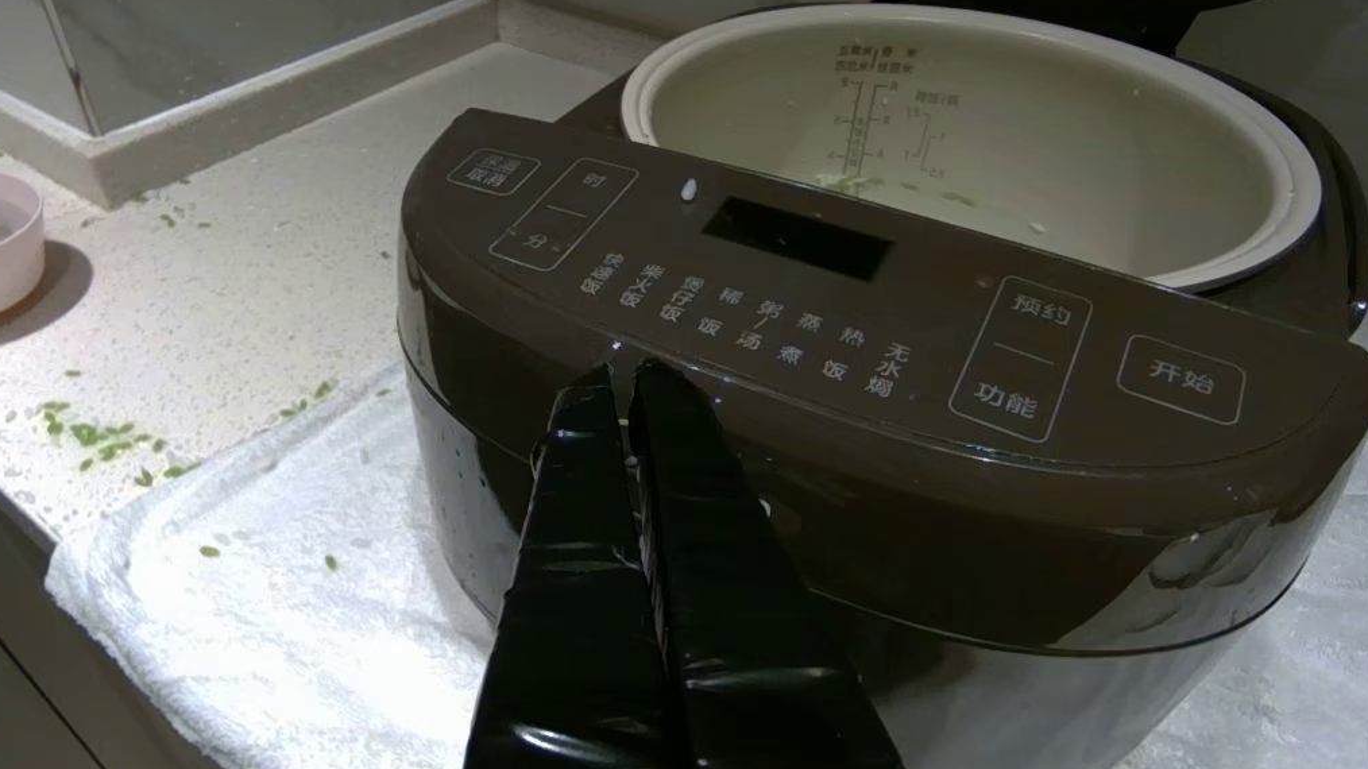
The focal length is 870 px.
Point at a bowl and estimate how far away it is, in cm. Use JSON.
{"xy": [1016, 127], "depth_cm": 40.4}
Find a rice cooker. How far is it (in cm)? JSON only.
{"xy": [926, 282], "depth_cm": 19.2}
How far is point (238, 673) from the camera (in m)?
0.34
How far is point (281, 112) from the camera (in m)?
0.68
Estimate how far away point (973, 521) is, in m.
0.16
